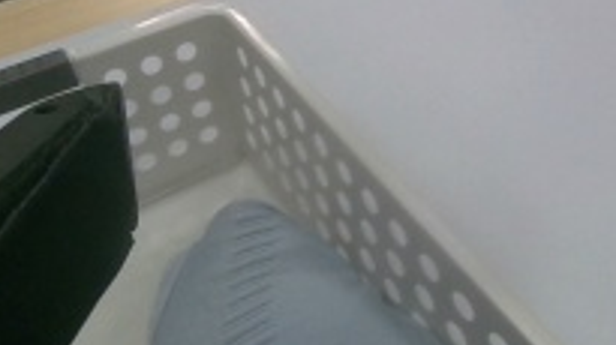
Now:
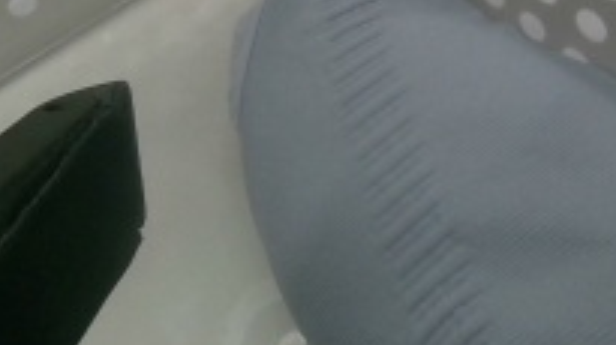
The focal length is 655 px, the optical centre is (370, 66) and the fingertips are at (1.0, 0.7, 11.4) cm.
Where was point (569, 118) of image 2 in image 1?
out of view
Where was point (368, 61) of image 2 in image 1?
[253, 309]
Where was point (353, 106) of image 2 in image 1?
out of view
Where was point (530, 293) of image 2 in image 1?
out of view
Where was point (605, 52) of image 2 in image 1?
[434, 320]
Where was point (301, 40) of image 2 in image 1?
[209, 286]
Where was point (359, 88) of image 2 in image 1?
[241, 331]
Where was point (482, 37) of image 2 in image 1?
[343, 297]
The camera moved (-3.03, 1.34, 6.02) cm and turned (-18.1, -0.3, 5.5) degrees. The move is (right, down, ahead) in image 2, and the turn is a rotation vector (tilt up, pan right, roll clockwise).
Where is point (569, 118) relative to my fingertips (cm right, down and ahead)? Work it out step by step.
Match in image 1: out of view, so can't triangulate
Depth ≈ 13.7 cm
Right of the camera = (x - centre x) × depth / focal length = (569 - 370) × 13.7 / 655 = 4.2 cm
Down from the camera = (y - centre y) × depth / focal length = (118 - 66) × 13.7 / 655 = 1.1 cm
From the fingertips = (right, down, depth) - fingertips = (4.2, 1.1, 13.7) - (1.0, 0.7, 11.4) = (3.2, 0.4, 2.3) cm
Between the fingers? no
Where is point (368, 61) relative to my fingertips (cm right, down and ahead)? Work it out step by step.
Match in image 1: (253, 309)
Lens distortion: small
With the camera's turn undone = (253, 309) rotated by (18.1, 0.3, -5.5) degrees = (277, 101)
Parallax in x = 277 - 368 = -91 px
Pixels from centre = 277 - 370 = -93 px
Depth = (focal length × move right - pixels from centre × move ahead) / parallax = (655 × (-3.03) - (-93) × 6.02) / (-91) = (-1984.65 - (-559.86)) / (-91) = -1424.79 / (-91) = 15.7 cm
Right of the camera = (x - centre x) × depth / focal length = (368 - 370) × 15.7 / 655 = 0.0 cm
Down from the camera = (y - centre y) × depth / focal length = (61 - 66) × 15.7 / 655 = -0.1 cm
From the fingertips = (right, down, depth) - fingertips = (0.0, -0.1, 15.7) - (1.0, 0.7, 11.4) = (-1.0, -0.8, 4.3) cm
Between the fingers? no
